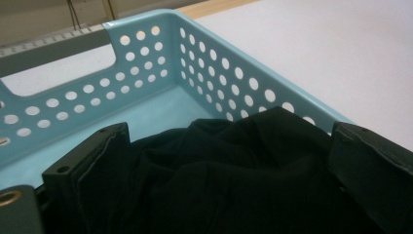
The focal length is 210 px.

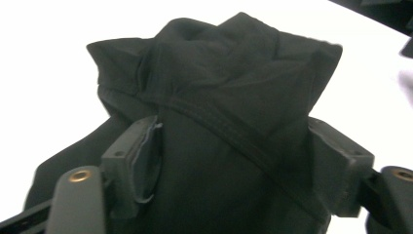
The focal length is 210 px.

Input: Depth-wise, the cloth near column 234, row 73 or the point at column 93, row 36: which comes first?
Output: The cloth near column 234, row 73.
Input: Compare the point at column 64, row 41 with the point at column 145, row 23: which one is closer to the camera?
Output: The point at column 64, row 41.
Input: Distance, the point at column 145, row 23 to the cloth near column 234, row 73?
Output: 153 mm.
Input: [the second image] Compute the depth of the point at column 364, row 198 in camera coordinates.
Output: 68 mm.
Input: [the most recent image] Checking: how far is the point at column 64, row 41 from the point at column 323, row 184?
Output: 249 mm.
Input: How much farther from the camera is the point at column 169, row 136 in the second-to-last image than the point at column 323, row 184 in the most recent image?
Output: 81 mm.
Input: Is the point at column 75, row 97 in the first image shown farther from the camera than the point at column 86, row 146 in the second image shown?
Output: Yep.
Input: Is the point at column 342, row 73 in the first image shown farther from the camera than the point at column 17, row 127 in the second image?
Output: Yep.
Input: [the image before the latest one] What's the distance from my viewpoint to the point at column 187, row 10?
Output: 439 mm.
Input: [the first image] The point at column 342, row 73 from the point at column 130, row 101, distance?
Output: 274 mm.
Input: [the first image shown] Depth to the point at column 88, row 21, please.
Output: 1204 mm.
